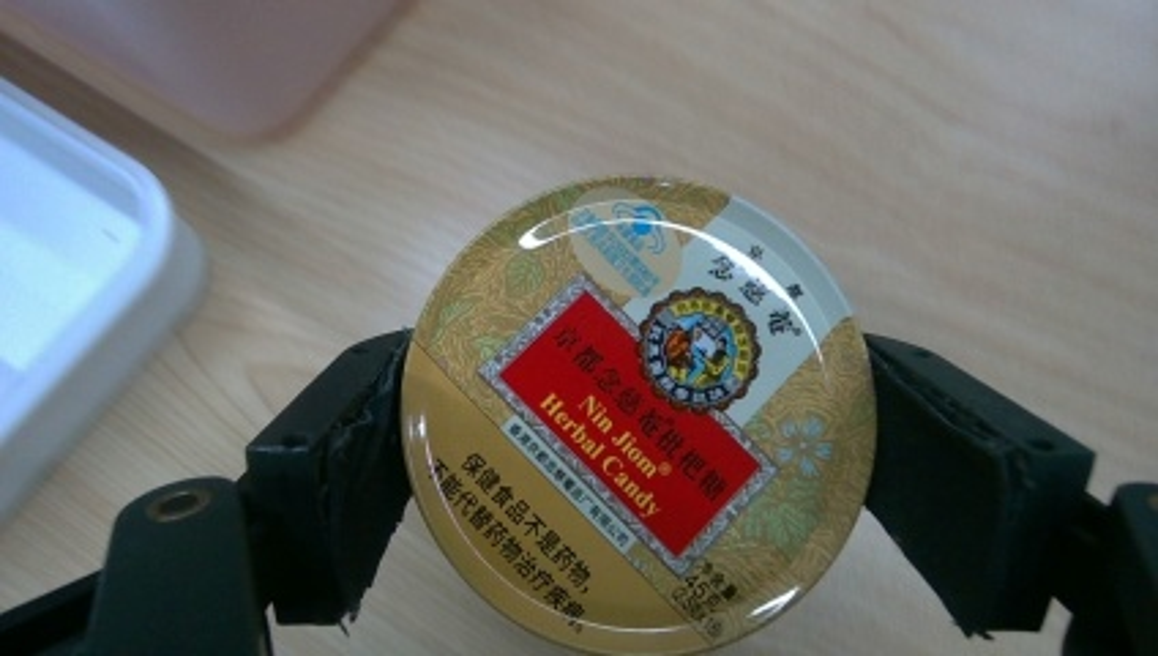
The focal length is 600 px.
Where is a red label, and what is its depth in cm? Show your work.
Location: (656, 449)
Endpoints: (543, 334), (719, 510)
Apparent span = sqrt((719 - 543)^2 + (510 - 334)^2) = 249 px
Actual span ≈ 3.3 cm
Distance = focal length * actual span / apparent span = 600 * 3.3 / 249 = 8.0 cm
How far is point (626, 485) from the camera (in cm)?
7.8
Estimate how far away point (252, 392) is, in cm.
16.9
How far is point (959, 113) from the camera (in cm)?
20.6
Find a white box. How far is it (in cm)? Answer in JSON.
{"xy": [102, 258], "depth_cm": 18.0}
